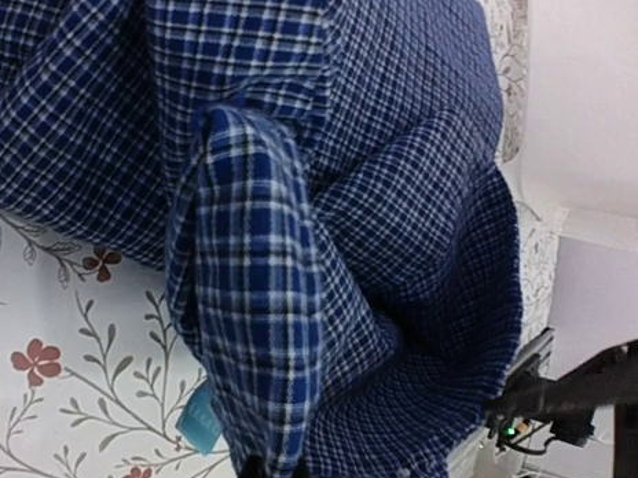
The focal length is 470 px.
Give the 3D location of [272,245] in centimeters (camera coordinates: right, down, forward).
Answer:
(-0.7, 0.1, 7.5)

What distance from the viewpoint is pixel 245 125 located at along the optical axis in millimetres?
79

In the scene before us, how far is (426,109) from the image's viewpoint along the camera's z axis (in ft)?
0.717

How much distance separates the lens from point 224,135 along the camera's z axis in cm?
7.8

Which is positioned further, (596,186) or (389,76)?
(596,186)

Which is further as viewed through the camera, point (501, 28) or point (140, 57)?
point (501, 28)

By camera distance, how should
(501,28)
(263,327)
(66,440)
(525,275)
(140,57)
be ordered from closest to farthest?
(263,327)
(140,57)
(66,440)
(501,28)
(525,275)

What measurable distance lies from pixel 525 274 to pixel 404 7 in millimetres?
451

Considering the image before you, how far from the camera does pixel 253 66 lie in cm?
10.8

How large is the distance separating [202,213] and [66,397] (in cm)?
12.7

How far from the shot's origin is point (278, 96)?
11.7 cm

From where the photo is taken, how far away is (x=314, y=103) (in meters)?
0.127

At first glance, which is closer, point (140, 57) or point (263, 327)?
point (263, 327)

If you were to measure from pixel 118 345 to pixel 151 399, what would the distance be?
31mm

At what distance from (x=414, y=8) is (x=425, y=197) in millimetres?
103

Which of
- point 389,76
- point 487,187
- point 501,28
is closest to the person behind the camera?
point 389,76

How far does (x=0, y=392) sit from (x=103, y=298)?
0.055 metres

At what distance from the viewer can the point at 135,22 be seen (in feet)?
0.344

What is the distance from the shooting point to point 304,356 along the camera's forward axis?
76 mm

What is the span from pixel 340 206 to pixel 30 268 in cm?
12.4

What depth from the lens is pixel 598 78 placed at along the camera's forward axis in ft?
1.267

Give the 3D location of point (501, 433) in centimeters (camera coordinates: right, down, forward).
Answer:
(26.9, 27.9, 60.8)

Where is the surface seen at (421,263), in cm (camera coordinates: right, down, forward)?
(5.0, 1.2, 22.4)
